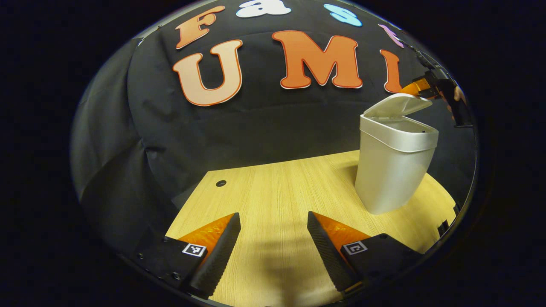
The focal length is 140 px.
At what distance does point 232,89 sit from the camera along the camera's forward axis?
44.1 cm

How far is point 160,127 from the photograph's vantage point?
49.3cm

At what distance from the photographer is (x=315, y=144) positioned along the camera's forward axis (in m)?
0.57

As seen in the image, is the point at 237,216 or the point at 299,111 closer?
the point at 237,216

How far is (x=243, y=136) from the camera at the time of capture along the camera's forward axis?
54.4cm

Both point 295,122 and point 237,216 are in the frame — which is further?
point 295,122

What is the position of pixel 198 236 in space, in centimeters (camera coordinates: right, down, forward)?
(-6.3, 7.8, 8.4)

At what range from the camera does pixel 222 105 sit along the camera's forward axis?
473 mm

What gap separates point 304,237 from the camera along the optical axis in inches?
9.95

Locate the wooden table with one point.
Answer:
(273, 192)

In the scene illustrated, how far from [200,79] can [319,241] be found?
63.3 centimetres

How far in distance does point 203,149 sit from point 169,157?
22.3cm

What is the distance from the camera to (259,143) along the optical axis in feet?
1.83

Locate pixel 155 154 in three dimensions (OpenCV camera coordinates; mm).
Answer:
(-643, -4, 541)

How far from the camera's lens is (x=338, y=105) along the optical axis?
18.59 inches

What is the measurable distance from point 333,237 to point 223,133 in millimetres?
550

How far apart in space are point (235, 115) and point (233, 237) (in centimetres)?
48.4
